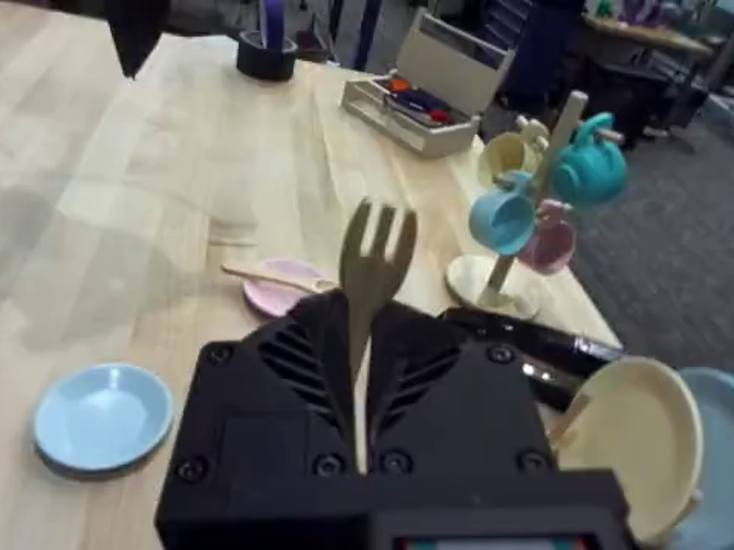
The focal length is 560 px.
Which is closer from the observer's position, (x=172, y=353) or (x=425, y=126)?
(x=172, y=353)

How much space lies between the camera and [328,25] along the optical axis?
334.6 cm

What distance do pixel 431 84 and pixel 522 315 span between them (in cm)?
47.3

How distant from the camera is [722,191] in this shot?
3.57 m

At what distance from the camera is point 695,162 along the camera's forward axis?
3.92 m

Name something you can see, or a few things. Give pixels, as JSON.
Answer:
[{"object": "fork", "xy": [372, 291]}]

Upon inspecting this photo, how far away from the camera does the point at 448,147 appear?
814 mm

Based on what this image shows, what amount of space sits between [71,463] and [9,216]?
271mm

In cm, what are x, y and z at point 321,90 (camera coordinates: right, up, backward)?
(-7.3, 30.0, -90.3)

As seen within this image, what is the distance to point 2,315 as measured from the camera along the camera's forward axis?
0.40m

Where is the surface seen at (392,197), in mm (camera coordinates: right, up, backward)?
(31, 94, -680)

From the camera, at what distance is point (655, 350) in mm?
2070

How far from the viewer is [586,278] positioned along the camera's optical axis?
235.5 cm

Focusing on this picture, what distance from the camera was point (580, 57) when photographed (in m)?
3.76

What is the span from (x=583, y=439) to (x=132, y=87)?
686 mm

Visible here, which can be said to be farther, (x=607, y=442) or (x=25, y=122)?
(x=25, y=122)

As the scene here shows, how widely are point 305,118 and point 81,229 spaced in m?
0.40

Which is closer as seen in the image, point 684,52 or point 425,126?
point 425,126
